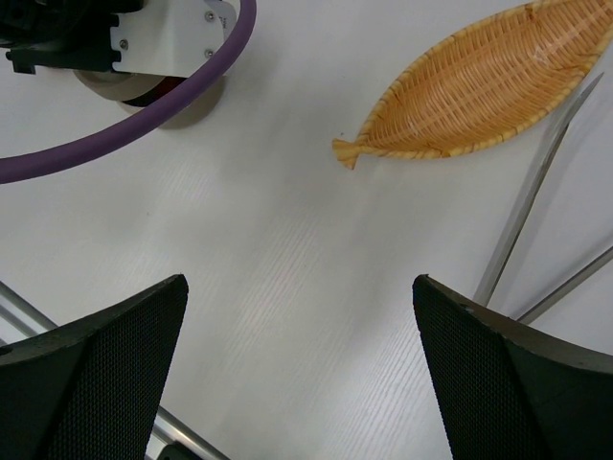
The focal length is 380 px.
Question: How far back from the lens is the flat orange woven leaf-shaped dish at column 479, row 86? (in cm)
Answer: Maybe 34.4cm.

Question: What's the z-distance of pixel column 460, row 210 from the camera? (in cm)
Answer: 34.5cm.

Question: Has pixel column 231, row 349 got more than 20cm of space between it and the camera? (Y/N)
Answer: Y

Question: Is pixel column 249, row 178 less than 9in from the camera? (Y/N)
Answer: N

